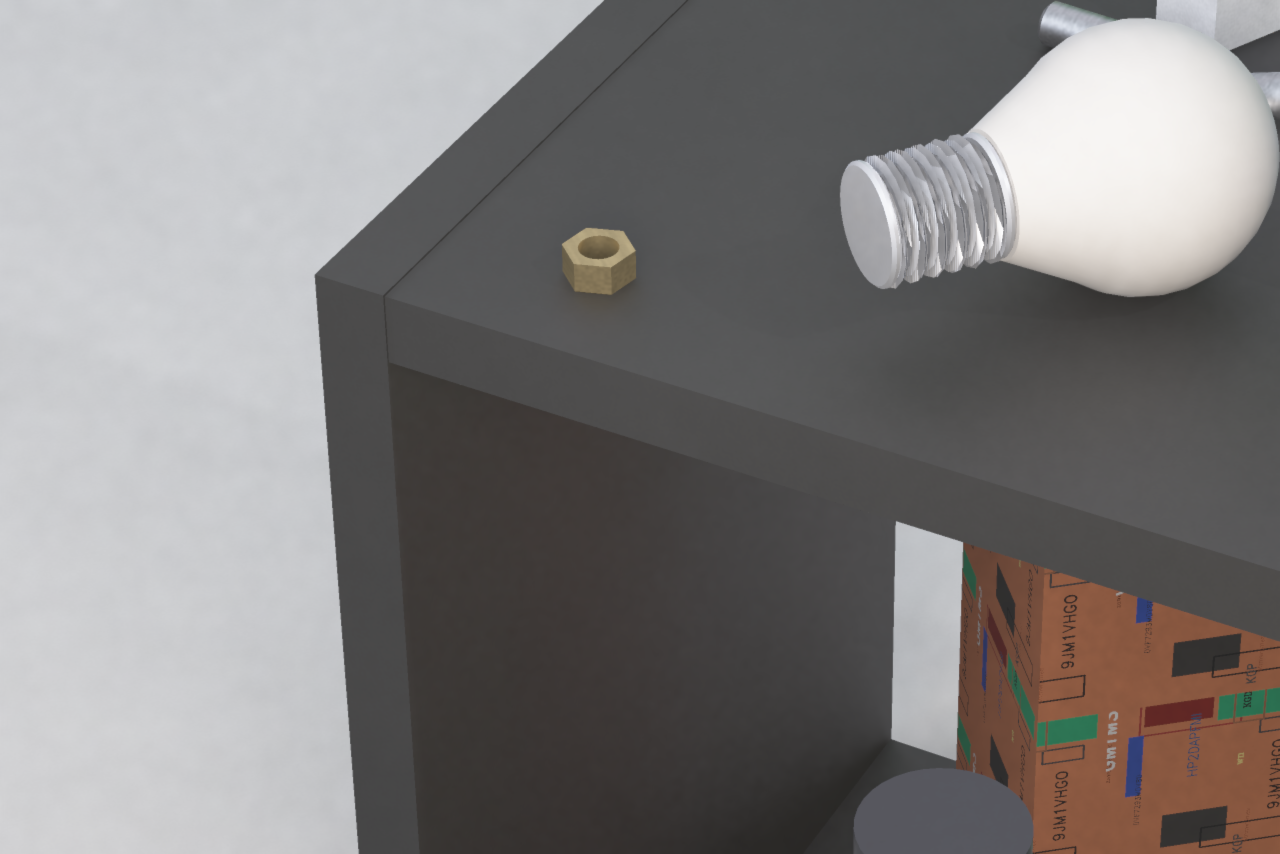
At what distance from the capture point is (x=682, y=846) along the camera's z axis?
1092mm

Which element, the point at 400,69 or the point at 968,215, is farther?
the point at 400,69

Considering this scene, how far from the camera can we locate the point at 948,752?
4.027ft

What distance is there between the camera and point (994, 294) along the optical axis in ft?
2.839

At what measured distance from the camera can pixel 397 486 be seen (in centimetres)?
89.7

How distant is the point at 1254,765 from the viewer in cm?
102.9

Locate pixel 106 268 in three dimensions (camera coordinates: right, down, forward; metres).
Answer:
(-0.172, -0.051, 1.427)

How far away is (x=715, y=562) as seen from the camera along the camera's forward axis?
41.72 inches

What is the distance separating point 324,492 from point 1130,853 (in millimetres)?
368

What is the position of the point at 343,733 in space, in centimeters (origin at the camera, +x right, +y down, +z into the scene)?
(-8.3, 8.6, 123.9)

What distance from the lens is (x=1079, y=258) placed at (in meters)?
0.839

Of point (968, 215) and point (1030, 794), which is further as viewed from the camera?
point (1030, 794)

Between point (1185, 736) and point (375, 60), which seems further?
point (375, 60)

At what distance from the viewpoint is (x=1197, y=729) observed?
1019 mm

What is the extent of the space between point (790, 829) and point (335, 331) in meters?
0.319

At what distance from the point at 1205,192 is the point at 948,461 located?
7.1 cm

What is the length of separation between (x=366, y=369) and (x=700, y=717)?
0.225m

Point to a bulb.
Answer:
(1083, 171)
